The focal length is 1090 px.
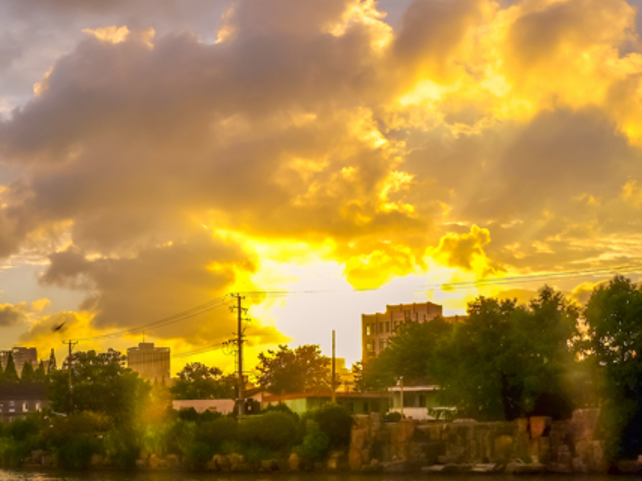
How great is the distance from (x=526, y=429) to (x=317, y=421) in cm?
1329

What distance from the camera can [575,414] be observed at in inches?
2677

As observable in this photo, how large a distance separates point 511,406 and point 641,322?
1002 cm

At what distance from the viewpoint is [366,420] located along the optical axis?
69846mm

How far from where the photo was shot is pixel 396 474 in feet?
210

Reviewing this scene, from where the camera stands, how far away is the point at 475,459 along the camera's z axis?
67.4 meters

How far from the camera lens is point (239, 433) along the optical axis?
70731mm

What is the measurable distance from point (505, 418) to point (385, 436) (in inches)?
355

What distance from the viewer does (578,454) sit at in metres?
66.2

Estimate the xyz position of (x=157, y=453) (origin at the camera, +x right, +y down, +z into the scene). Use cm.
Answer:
(-1113, 1447, 7267)

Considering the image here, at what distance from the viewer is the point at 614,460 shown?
6478 cm

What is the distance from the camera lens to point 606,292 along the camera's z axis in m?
73.7

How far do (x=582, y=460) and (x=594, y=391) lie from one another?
595 centimetres

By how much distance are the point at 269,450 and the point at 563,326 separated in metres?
21.0

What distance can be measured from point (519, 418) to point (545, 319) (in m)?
6.91

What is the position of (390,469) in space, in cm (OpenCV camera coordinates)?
(425, 1411, 6618)

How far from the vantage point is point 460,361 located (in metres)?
73.9

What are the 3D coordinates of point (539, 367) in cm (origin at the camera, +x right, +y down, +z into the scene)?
(1425, 837, 7127)
